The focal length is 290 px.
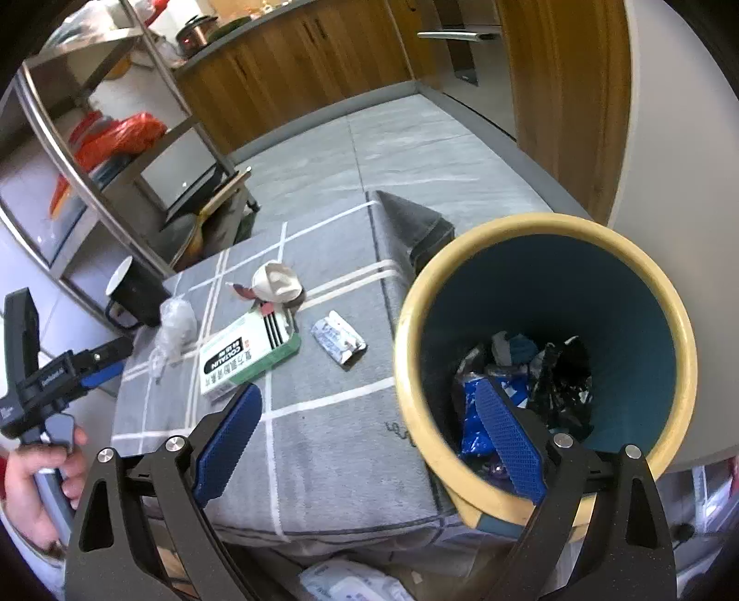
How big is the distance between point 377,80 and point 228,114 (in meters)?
0.861

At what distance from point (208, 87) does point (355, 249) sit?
161.4 centimetres

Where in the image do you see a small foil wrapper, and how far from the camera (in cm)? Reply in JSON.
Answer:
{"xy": [336, 340], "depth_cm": 25.0}

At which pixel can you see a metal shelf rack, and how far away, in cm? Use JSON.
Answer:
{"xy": [148, 157], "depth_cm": 43.5}

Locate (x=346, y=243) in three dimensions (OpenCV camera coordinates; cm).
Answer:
(-2.8, -7.4, 33.4)

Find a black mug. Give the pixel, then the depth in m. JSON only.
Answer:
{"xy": [136, 288], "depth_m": 0.344}

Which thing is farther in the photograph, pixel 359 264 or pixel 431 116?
pixel 431 116

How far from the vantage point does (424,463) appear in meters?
0.177

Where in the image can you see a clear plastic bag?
(172,326)

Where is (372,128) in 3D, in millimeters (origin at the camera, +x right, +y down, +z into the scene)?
(13, -805, 1112)

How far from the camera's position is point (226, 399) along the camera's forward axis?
26.7 centimetres

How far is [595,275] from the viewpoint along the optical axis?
0.714 feet

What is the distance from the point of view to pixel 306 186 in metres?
0.957

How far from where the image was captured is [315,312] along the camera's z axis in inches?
11.47

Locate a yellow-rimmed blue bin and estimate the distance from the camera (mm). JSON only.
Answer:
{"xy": [545, 351], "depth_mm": 293}

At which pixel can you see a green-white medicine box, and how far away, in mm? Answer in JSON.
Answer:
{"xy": [249, 353], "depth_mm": 267}

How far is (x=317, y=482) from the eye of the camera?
19.2 centimetres

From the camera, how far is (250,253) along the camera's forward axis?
403 mm

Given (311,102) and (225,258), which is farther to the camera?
(311,102)

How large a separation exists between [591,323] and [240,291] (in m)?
0.402

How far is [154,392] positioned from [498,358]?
49.3 centimetres

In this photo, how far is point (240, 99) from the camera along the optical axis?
1152 mm

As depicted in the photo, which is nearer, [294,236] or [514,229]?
[514,229]
